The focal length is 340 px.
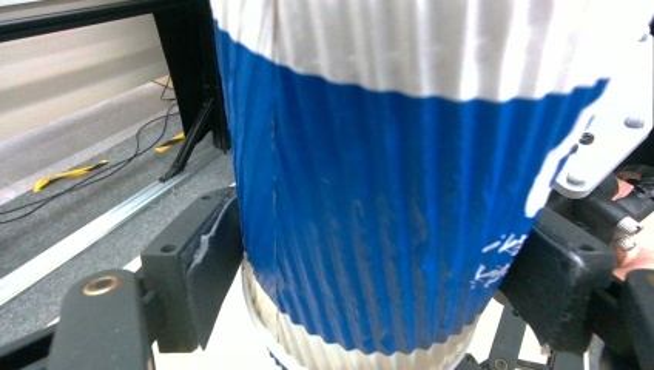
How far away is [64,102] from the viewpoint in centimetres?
141.6

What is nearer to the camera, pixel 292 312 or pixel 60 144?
pixel 292 312

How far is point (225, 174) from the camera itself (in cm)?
164.8

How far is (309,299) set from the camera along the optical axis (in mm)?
66

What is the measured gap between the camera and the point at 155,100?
1.948 m

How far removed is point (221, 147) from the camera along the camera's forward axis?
1781mm

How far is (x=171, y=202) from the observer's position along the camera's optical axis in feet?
4.781

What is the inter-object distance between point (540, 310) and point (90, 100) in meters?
1.878

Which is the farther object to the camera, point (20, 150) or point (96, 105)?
point (96, 105)

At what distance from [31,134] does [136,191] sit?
21.64 inches

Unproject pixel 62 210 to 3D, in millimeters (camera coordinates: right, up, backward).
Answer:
(-1054, -100, -1319)

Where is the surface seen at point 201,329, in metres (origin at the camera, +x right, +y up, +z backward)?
(-0.029, -0.033, -0.076)

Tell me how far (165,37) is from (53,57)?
439mm

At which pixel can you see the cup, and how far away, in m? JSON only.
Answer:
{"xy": [370, 216], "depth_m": 0.053}

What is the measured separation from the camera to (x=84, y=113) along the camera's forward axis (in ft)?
5.349

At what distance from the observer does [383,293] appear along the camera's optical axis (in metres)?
0.061

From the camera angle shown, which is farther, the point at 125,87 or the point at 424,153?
the point at 125,87

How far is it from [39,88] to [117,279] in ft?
5.588
